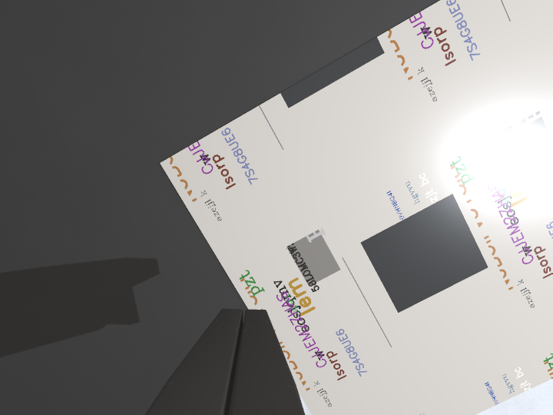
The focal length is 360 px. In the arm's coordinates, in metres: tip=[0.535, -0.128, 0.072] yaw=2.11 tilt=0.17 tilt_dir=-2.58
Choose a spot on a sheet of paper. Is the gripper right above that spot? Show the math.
Sheet of paper: pixel (398, 214)
Going straight down, the gripper lands at: (256, 260)
Gap right in the image ≈ 0.073 m
Gap up in the image ≈ 0.027 m
Image right, in the arm's axes = (cos(yaw), sin(yaw)) = (cos(2.11), sin(2.11)) = (-0.513, 0.858)
Image up, in the arm's axes = (-sin(yaw), cos(yaw)) = (-0.858, -0.513)
Move = gap right × image right + gap up × image up = 0.073 × (-0.513, 0.858) + 0.027 × (-0.858, -0.513) = (-0.061, 0.049) m
New position = tip + move = (0.535, -0.128) + (-0.061, 0.049) = (0.474, -0.079) m
Distance to move = √((-0.061)² + 0.049²) = 0.078 m
Lined up (within 0.02 m)? 0.078 ≥ 0.02, so no
